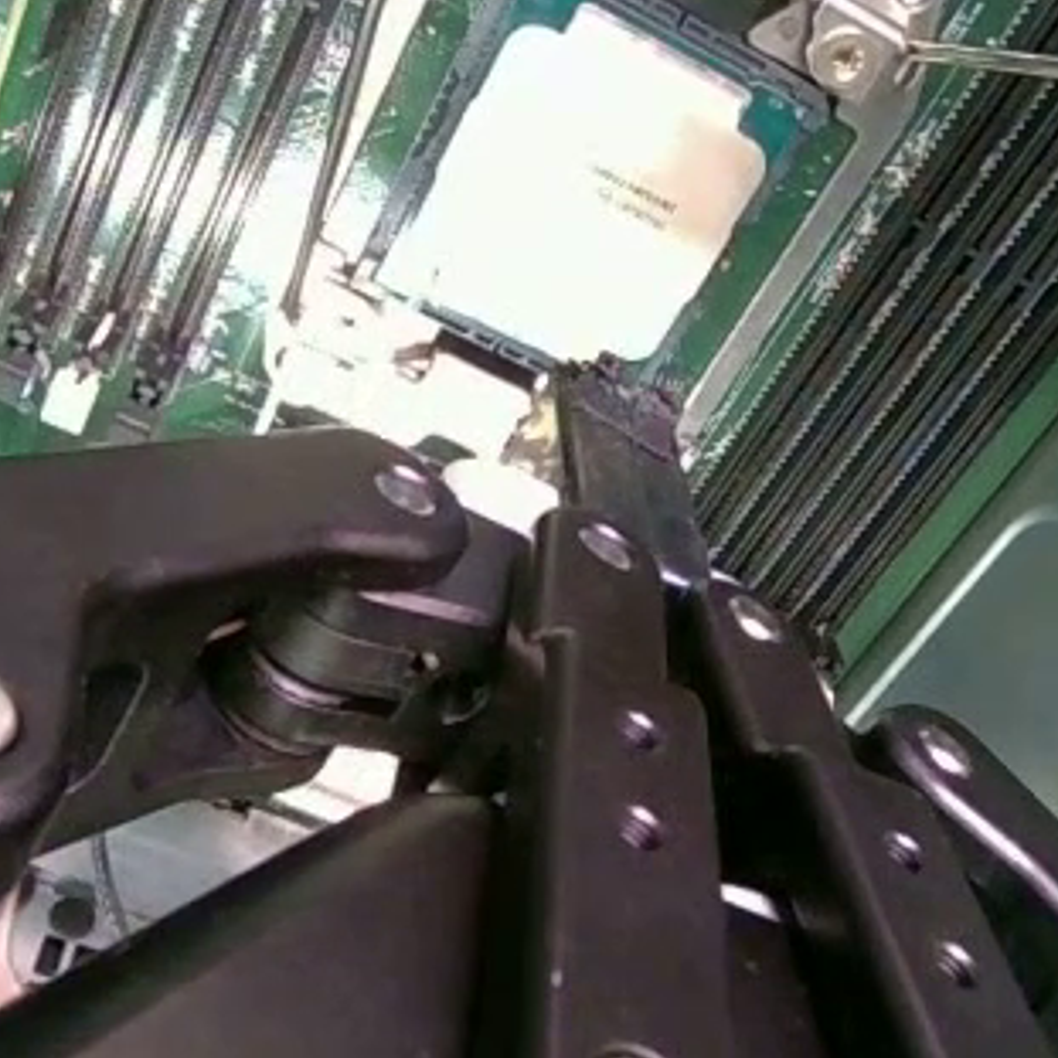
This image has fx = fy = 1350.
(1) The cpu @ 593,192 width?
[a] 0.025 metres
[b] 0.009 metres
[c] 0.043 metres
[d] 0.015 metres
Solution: [c] 0.043 metres
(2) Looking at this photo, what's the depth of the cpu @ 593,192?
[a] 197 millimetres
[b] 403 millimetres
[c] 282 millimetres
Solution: [a] 197 millimetres
